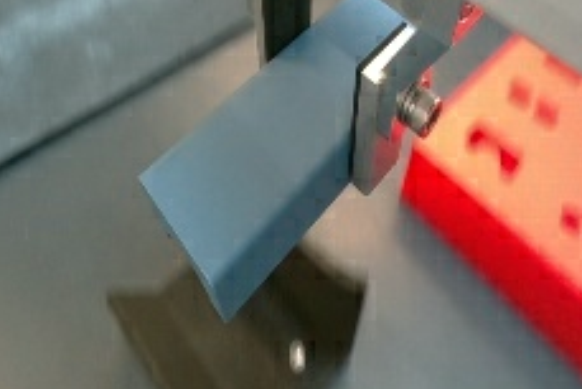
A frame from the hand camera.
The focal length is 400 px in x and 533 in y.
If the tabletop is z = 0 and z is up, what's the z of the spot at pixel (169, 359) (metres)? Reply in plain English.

Its height is 0.027 metres.

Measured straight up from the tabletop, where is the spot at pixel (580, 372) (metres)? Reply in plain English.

It's 0.000 metres up.

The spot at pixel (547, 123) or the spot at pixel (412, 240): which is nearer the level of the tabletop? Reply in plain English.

The spot at pixel (412, 240) is lower.

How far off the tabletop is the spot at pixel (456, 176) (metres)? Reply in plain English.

It's 0.049 metres up.

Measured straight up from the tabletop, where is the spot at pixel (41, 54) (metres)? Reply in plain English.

It's 0.041 metres up.

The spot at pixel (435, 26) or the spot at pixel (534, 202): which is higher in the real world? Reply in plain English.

It's the spot at pixel (435, 26).

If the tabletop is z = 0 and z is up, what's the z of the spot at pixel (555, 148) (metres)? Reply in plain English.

It's 0.050 metres up.

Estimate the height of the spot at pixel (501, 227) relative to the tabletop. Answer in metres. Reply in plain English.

It's 0.045 metres up.

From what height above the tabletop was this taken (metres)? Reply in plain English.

The camera is at 0.259 metres.

